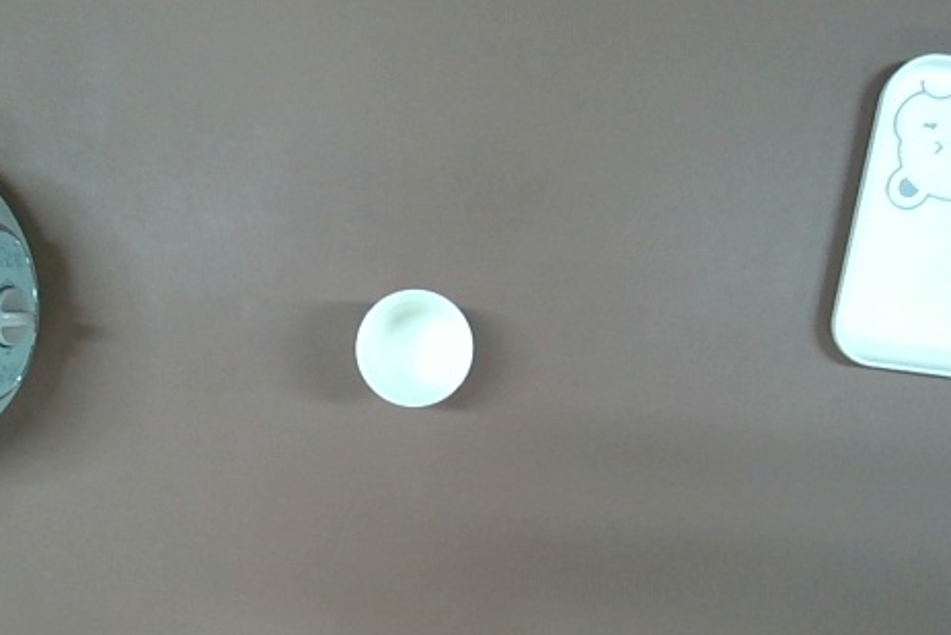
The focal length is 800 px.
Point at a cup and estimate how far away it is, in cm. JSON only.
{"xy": [413, 338], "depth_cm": 53.9}
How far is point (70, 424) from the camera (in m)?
0.63
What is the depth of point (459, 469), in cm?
62.1
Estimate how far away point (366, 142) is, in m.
0.59
